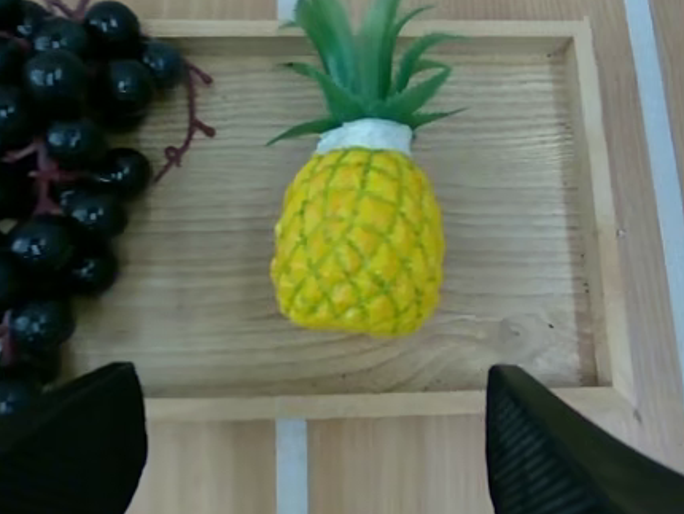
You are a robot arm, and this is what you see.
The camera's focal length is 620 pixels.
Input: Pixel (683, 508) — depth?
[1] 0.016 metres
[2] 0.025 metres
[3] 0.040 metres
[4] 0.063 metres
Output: 4
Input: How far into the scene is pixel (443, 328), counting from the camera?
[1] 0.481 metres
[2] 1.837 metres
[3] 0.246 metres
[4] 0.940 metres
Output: 3
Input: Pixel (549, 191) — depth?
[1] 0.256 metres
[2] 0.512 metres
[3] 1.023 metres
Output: 1
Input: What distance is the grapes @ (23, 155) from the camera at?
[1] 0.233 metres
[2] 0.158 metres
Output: 1
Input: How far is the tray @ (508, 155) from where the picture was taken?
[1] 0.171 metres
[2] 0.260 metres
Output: 2
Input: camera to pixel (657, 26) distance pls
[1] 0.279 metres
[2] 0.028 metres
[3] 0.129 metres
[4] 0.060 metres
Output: 1
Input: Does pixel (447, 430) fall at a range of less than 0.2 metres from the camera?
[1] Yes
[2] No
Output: 2
